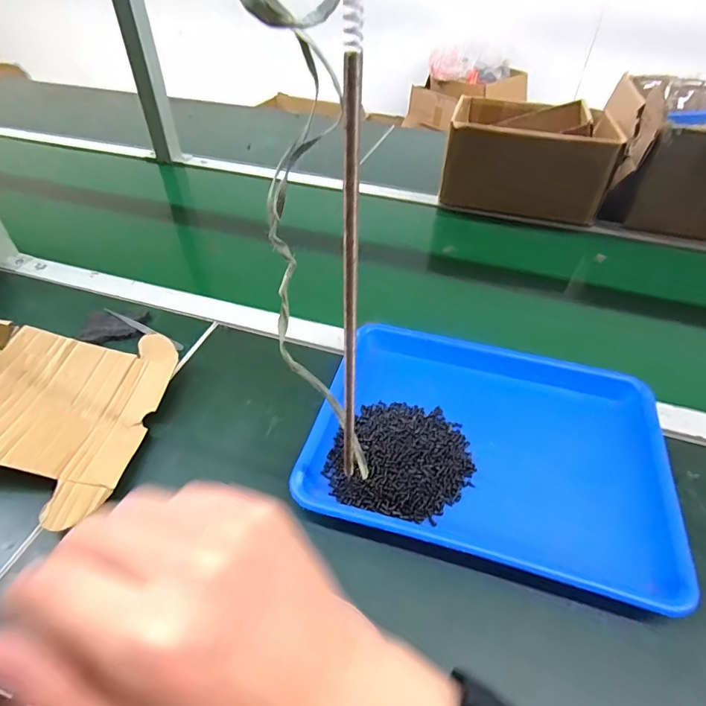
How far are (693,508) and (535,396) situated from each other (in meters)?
0.18

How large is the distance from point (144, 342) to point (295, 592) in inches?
17.53

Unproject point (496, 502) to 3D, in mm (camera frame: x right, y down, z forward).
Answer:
(153, 159, 478)

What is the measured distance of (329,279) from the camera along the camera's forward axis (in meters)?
1.07

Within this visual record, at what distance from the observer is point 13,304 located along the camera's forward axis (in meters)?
0.62

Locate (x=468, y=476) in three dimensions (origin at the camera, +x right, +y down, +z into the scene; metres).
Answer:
(0.112, 0.121, 0.437)

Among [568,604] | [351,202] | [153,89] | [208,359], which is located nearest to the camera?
[351,202]

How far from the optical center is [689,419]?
499 millimetres

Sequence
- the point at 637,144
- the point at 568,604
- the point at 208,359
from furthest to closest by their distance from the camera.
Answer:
1. the point at 637,144
2. the point at 208,359
3. the point at 568,604

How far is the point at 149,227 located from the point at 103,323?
49.7 centimetres

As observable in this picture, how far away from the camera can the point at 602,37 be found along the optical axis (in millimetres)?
1952

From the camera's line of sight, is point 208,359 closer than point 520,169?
Yes

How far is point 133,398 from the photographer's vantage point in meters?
0.49

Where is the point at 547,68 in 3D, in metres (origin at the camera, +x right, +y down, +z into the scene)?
(0.942, -1.374, 2.164)

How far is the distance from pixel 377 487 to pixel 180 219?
84.4 centimetres

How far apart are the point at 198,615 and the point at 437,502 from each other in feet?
1.05

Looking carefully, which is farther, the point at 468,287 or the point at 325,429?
the point at 468,287

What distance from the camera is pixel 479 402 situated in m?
0.55

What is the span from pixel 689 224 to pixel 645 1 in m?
1.77

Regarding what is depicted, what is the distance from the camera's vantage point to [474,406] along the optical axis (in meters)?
0.55

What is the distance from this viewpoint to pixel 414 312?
1153mm

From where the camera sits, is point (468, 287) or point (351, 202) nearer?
point (351, 202)

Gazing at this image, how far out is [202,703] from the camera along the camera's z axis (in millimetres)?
123
